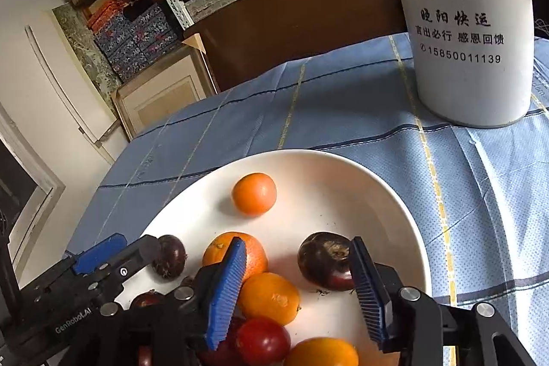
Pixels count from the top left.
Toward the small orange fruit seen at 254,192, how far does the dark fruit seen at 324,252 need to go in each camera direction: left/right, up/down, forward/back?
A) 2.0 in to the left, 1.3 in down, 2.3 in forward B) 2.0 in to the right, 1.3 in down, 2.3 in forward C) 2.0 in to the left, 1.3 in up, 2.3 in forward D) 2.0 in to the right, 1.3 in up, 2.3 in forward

C

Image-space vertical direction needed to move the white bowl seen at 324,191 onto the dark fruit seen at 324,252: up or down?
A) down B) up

A

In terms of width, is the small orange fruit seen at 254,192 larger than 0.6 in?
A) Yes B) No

A

